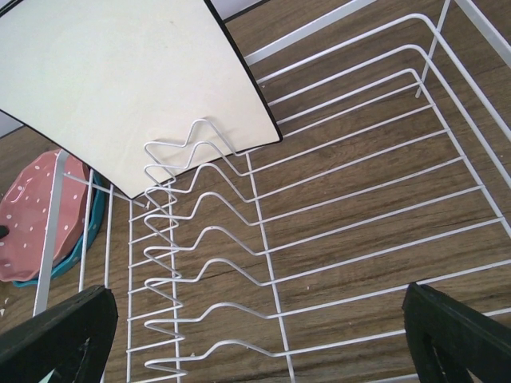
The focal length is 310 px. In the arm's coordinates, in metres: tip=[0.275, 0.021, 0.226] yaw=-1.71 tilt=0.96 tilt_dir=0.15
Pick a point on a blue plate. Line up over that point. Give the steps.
Blue plate: pixel (72, 259)
Where the gripper would land: (349, 331)
Offset right in the image ≈ -0.346 m
Offset up in the image ≈ 0.090 m
Image right, in the arm's axes = (cos(yaw), sin(yaw)) = (cos(-1.71), sin(-1.71)) = (-0.139, -0.990)
Image up, in the arm's axes = (-sin(yaw), cos(yaw)) = (0.990, -0.139)
Move = offset right × image right + offset up × image up = -0.346 × (-0.139, -0.990) + 0.090 × (0.990, -0.139) = (0.137, 0.330) m
Goal = tip + move = (0.275, 0.021) + (0.137, 0.330) = (0.412, 0.351) m
Distance to move = √(0.137² + 0.330²) = 0.357 m
Lined up before the move (within 0.02 m)? 0.357 ≥ 0.02, so no
